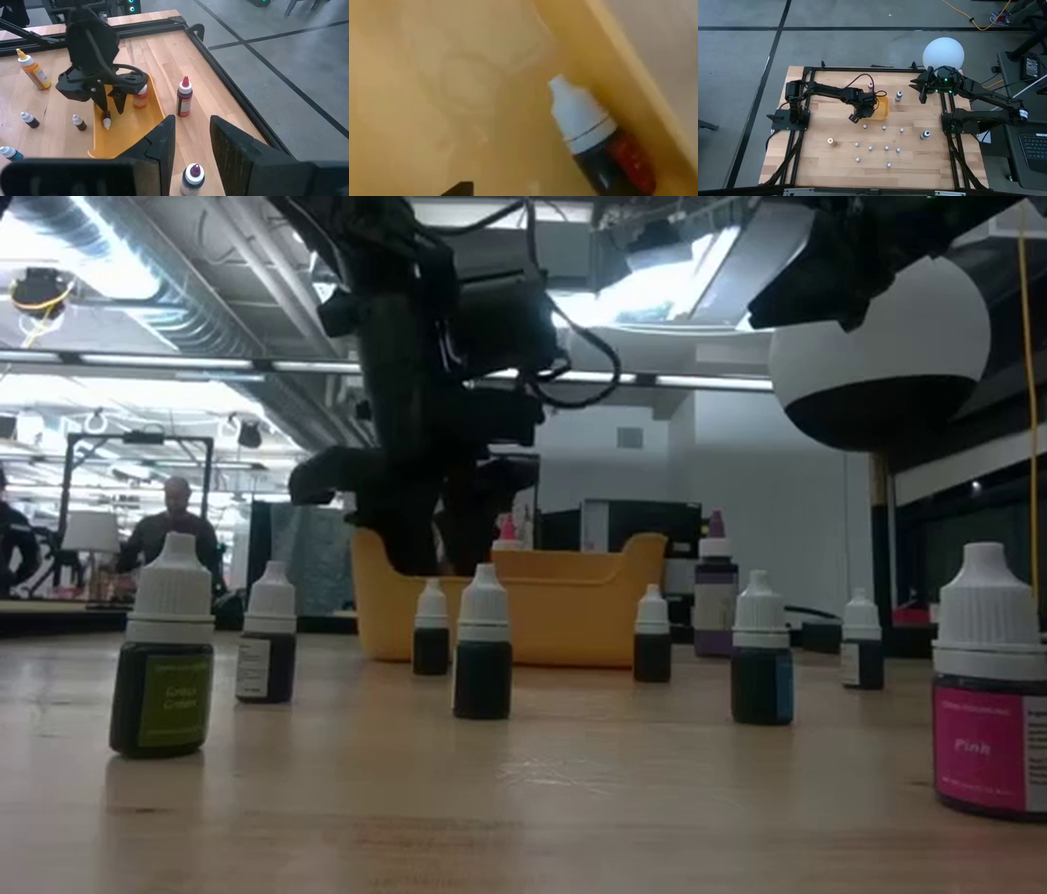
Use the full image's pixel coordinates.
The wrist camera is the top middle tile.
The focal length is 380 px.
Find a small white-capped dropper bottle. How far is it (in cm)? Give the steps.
Pixel: (587, 145)
Opposite edges: (573, 156), (616, 126)
Size in the image = sqrt((616 - 573)^2 + (156 - 126)^2) = 52 px
True size: about 1.7 cm
Distance = focal length * true size / size in the image = 380 * 1.7 / 52 = 12.4 cm
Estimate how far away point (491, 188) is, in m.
0.140
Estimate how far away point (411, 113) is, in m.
0.142
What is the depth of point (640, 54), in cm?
13.1
